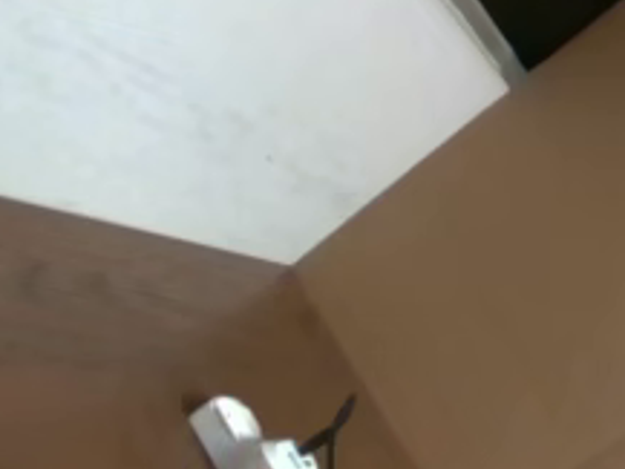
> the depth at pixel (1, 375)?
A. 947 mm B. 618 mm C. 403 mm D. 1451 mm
B
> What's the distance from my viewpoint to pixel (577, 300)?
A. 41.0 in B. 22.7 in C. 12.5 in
A
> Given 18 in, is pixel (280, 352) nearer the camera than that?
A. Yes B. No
B
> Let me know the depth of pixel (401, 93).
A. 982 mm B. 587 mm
A
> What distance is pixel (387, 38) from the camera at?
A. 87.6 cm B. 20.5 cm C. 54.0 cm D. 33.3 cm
A
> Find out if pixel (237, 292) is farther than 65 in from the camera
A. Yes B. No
B
